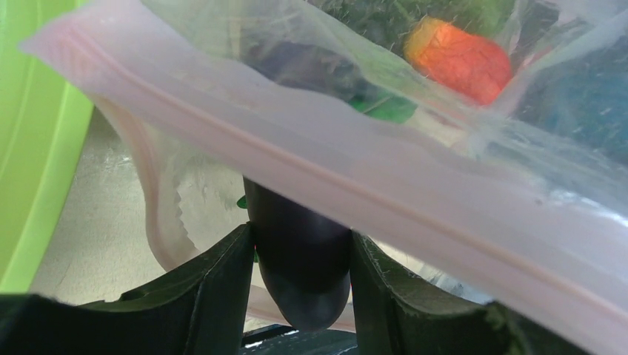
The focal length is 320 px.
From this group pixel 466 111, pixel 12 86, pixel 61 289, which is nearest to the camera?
pixel 12 86

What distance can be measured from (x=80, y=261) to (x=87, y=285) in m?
0.020

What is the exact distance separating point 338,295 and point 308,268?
2.2cm

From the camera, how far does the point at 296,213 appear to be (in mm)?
124

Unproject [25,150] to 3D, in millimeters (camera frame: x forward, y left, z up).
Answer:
(135, 125, 12)

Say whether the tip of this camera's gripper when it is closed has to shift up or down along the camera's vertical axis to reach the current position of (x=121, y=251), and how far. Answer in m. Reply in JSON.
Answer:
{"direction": "down", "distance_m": 0.024}

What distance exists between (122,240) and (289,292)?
0.138m

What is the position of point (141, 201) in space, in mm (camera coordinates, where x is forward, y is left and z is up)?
(204, 114, -15)

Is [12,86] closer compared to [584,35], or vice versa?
[12,86]

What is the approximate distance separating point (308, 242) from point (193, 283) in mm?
54

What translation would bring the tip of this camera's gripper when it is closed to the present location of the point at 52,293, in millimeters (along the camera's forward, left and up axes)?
(49, 158, -47)

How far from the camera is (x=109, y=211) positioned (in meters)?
0.196

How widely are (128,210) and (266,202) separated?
0.125 metres

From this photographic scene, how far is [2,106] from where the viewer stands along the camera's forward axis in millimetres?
145

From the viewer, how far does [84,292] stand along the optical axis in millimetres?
208

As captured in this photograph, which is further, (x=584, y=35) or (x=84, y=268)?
(x=584, y=35)

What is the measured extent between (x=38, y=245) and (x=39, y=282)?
4.42 inches

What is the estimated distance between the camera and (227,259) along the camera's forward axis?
0.328 feet

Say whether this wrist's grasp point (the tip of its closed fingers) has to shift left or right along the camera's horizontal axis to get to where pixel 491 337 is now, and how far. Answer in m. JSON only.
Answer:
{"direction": "right", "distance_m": 0.026}

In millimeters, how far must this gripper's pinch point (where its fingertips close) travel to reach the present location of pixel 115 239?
137

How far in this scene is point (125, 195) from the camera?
0.646 ft

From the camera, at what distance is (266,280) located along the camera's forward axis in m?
0.141

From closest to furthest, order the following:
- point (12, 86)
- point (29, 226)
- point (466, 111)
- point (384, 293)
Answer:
point (384, 293) < point (29, 226) < point (12, 86) < point (466, 111)

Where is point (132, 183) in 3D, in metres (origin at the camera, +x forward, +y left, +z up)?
(0.196, 0.115, -0.003)

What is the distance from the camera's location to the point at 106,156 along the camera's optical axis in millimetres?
183

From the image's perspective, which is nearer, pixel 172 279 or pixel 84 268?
pixel 172 279

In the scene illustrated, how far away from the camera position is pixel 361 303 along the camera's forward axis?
103 millimetres
